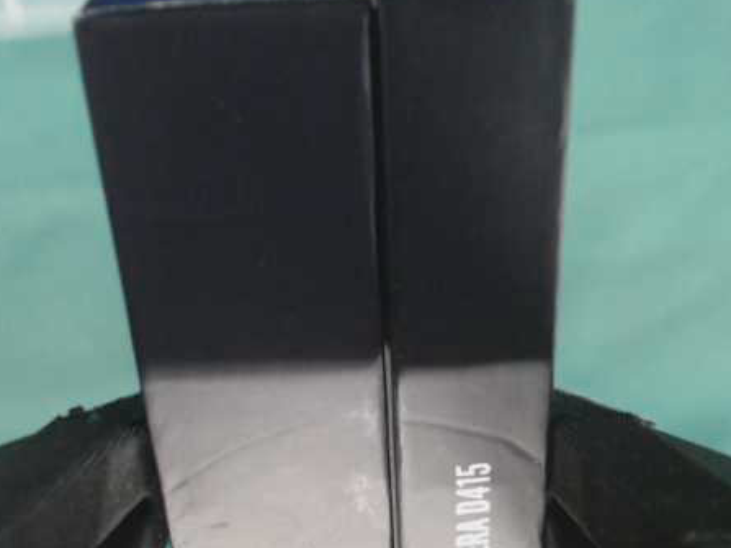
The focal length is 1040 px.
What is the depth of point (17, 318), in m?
0.435
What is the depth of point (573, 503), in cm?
13.2
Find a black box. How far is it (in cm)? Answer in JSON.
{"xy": [229, 85], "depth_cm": 10.8}
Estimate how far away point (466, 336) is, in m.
0.126
